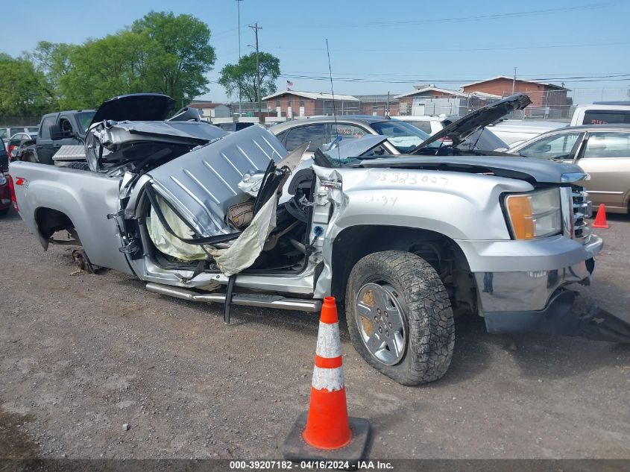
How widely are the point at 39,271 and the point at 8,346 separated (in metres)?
2.44

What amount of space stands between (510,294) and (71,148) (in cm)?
522

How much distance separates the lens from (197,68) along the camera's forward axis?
64125 mm

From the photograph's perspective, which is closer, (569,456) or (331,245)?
(569,456)

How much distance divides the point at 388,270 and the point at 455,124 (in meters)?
1.45

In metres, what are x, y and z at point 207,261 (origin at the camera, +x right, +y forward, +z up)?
(-0.94, 4.69, -0.22)

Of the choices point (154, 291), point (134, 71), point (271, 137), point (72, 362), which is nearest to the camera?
point (72, 362)

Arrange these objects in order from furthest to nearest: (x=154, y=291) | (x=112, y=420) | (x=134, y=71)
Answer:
(x=134, y=71) → (x=154, y=291) → (x=112, y=420)

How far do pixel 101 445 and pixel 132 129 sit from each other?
2.79m

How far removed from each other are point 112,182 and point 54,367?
69.9 inches

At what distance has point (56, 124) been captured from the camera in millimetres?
12672

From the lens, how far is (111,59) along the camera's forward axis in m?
51.6

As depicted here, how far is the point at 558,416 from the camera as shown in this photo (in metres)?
3.11

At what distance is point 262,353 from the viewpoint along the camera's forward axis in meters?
4.06

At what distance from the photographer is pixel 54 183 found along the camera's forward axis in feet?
18.2

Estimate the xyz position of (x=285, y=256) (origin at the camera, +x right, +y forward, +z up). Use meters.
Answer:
(-0.25, 4.66, -0.18)

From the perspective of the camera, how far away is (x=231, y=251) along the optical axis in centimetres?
424

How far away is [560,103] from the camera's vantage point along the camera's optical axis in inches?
1126

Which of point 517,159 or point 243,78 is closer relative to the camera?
point 517,159

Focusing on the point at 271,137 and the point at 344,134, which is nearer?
the point at 271,137

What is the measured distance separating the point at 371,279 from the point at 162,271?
2.17m

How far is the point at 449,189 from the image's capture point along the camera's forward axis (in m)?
3.16

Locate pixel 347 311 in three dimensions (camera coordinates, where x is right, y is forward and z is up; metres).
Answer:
(0.23, 3.80, -0.53)
